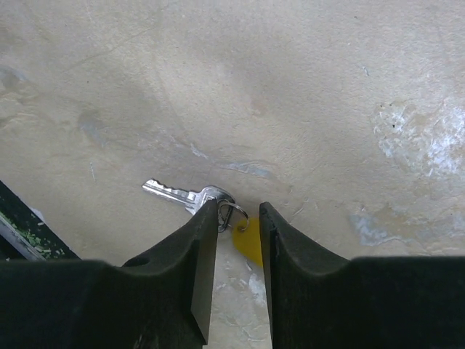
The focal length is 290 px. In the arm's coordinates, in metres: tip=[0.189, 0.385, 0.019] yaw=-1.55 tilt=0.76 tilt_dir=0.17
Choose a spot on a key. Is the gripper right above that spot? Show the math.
Key: at (192, 200)
Spot straight below the gripper: (237, 205)
Offset right in the picture ≈ -0.025 m
Offset up in the picture ≈ 0.002 m
Picture right, in the arm's axes = (cos(yaw), sin(yaw)) = (cos(-1.55), sin(-1.55)) = (0.021, -1.000)
Picture up, in the arm's axes = (-sin(yaw), cos(yaw)) = (1.000, 0.021)
Move = offset right × picture right + offset up × picture up = -0.025 × (0.021, -1.000) + 0.002 × (1.000, 0.021) = (0.001, 0.025) m
Goal = tip + move = (0.189, 0.385) + (0.001, 0.025) = (0.190, 0.410) m
Length of the move = √(0.001² + 0.025²) = 0.025 m
Lined up (within 0.02 m)? 0.025 ≥ 0.02, so no
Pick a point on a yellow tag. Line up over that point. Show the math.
Yellow tag: at (245, 240)
Spot straight below the gripper: (237, 205)
Offset right in the picture ≈ 0.005 m
Offset up in the picture ≈ -0.020 m
Picture right, in the arm's axes = (cos(yaw), sin(yaw)) = (cos(-1.55), sin(-1.55)) = (0.021, -1.000)
Picture up, in the arm's axes = (-sin(yaw), cos(yaw)) = (1.000, 0.021)
Move = offset right × picture right + offset up × picture up = 0.005 × (0.021, -1.000) + (-0.020) × (1.000, 0.021) = (-0.020, -0.005) m
Goal = tip + move = (0.189, 0.385) + (-0.020, -0.005) = (0.169, 0.380) m
Length of the move = √((-0.020)² + (-0.005)²) = 0.021 m
Lined up before moving (within 0.02 m)? 0.021 ≥ 0.02, so no
